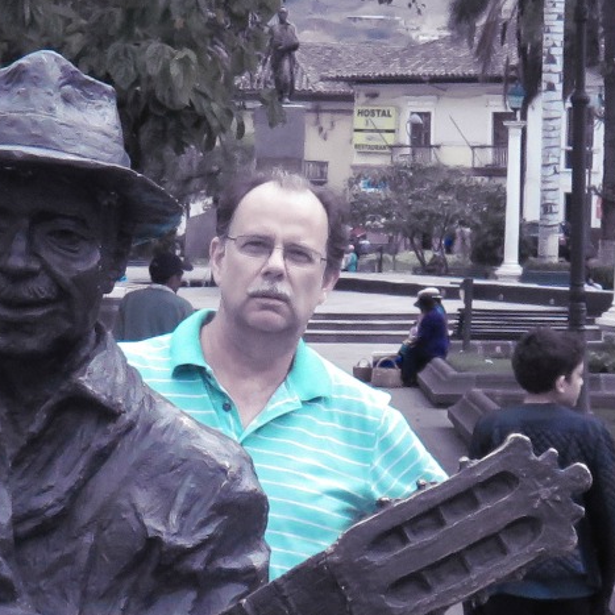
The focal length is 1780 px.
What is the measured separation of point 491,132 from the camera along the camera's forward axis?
7719 cm

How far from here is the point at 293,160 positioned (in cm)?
4645

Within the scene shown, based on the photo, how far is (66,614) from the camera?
2.25m

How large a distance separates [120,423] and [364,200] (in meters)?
52.6

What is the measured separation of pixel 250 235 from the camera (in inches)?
140

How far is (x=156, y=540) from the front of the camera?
227 cm

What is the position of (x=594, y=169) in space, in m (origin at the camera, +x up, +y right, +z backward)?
(5.23, 10.86, -67.90)

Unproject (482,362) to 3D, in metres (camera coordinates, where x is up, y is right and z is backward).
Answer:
(-0.69, 2.19, -22.37)

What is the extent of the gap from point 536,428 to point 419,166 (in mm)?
50799

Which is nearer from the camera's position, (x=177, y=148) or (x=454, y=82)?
(x=177, y=148)

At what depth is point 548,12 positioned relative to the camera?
4019 cm

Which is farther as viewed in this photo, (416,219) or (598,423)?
(416,219)

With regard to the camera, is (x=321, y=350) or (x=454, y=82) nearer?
(x=321, y=350)

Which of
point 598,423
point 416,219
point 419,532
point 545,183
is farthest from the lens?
point 416,219

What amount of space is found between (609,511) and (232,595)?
4221mm

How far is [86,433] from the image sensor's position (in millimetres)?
2316

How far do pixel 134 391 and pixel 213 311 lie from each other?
1.57 metres

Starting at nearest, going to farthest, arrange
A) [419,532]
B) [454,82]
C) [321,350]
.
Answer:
[419,532]
[321,350]
[454,82]

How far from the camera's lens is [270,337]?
11.6ft

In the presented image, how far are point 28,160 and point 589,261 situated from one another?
133 feet

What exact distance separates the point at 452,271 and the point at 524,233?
17.9 ft

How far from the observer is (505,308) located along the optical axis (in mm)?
32650

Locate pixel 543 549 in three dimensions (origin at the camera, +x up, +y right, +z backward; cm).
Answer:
(-28, 28, -209)
